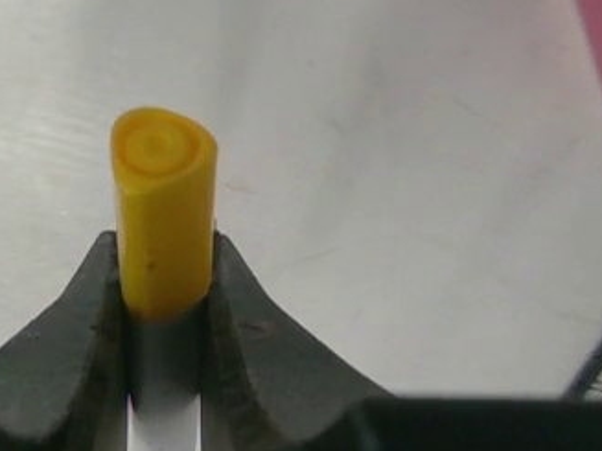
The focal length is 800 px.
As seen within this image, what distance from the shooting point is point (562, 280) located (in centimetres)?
34.3

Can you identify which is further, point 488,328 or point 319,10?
point 488,328

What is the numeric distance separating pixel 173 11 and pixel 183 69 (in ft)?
0.068

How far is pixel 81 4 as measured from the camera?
0.260 metres

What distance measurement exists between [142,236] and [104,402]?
1.16 inches

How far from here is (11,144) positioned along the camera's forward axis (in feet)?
0.912

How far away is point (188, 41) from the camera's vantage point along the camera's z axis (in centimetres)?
27.2

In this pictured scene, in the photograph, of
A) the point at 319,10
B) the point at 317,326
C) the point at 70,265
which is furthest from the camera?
the point at 317,326

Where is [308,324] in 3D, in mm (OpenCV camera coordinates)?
(1, 40, 334)

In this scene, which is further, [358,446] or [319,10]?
[319,10]

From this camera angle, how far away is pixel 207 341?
9.2 cm

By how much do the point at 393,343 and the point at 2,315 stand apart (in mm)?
160

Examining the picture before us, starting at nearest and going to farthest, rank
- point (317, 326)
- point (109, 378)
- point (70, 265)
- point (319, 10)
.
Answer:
point (109, 378) → point (319, 10) → point (70, 265) → point (317, 326)

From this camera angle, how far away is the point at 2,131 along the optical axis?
0.902 feet

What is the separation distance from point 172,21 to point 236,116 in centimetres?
4.2

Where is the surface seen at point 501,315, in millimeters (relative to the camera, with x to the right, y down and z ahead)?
(80, 36, 346)

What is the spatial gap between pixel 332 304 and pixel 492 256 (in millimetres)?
66

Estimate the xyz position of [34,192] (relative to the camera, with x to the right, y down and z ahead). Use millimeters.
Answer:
(-100, -12, 288)

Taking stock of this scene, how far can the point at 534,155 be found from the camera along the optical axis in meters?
0.315

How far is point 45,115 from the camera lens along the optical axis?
0.275 meters

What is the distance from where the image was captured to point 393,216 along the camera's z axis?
0.317 m

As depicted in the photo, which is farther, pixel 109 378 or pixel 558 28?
pixel 558 28
